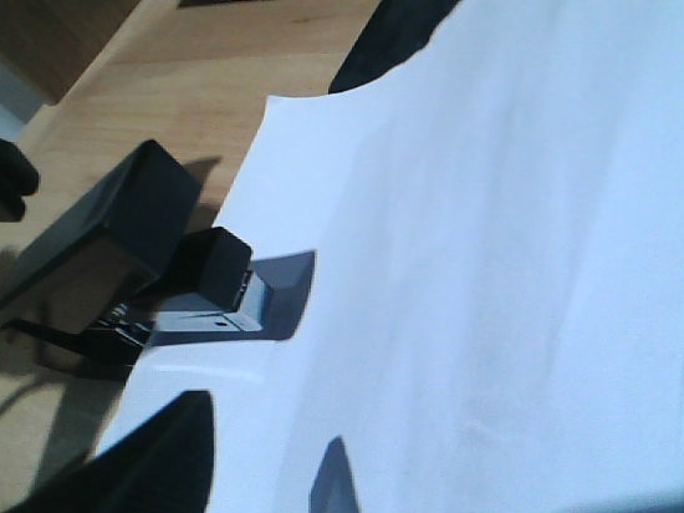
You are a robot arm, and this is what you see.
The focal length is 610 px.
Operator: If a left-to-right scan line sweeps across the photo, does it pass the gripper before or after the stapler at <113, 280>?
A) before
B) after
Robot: B
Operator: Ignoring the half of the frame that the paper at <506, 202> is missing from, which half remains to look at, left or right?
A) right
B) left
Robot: A
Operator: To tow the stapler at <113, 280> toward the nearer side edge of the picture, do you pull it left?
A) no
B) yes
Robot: B
